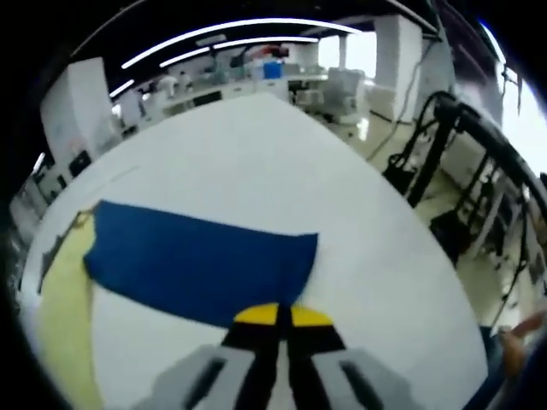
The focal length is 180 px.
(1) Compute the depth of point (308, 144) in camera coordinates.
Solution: Close to 0.288 meters.
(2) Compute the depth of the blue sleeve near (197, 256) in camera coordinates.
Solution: Close to 0.153 meters.
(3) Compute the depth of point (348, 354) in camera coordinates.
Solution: Close to 0.051 meters.
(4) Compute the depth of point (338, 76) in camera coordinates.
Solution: Close to 1.681 meters.
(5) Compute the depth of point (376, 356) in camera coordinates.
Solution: Close to 0.088 meters.
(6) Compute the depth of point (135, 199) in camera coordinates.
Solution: Close to 0.238 meters.
